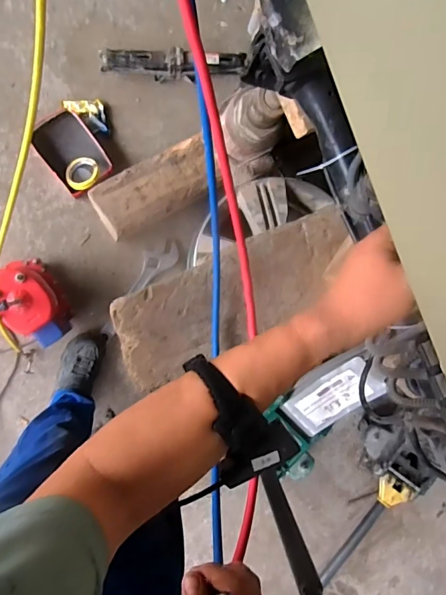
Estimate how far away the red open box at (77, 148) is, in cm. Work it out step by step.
Edge pixels: (47, 120), (95, 184)
Real span ~ 22.6 cm
Apparent span = sqrt((95 - 47)**2 + (184 - 120)**2) = 80 px
Focal length ~ 410 px
Depth = focal length * real span / apparent span = 410 * 22.6 / 80 = 115.8 cm
